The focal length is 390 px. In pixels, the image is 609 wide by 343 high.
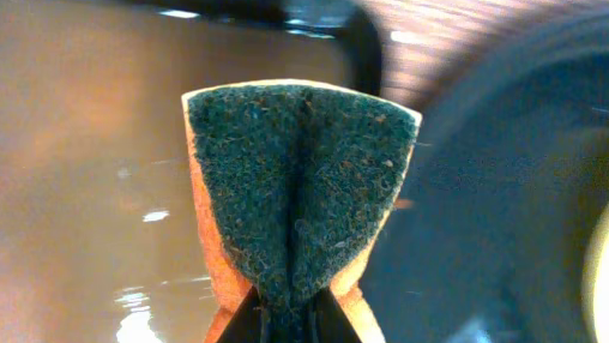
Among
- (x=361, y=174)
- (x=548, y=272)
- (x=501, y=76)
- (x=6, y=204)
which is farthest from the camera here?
(x=548, y=272)

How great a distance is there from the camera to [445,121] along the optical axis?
20.0cm

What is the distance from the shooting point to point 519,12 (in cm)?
22.3

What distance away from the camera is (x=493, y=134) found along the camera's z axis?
0.709ft

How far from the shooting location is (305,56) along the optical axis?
189mm

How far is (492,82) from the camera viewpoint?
0.662 feet

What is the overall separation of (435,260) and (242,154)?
0.164 metres

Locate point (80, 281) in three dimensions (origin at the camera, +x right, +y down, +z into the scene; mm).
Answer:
(-101, 50, 172)

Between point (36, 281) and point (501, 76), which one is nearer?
point (36, 281)

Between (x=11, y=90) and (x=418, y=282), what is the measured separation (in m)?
0.215

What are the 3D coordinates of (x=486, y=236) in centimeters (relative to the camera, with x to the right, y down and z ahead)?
(10.0, 3.6, 21.9)

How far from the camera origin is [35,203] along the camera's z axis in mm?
166

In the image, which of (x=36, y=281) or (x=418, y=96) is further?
(x=418, y=96)

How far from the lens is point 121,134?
173 mm

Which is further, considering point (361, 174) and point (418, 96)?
point (418, 96)

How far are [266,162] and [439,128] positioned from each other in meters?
0.142

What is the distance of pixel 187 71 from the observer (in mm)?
177

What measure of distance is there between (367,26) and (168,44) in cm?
9.5

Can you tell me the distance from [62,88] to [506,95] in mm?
222

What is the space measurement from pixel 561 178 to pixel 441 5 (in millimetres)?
119

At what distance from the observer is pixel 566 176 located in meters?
0.227

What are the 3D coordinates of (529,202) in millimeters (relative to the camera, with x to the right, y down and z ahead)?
(126, 17, 223)

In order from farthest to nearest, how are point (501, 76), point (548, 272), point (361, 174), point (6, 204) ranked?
point (548, 272), point (501, 76), point (6, 204), point (361, 174)
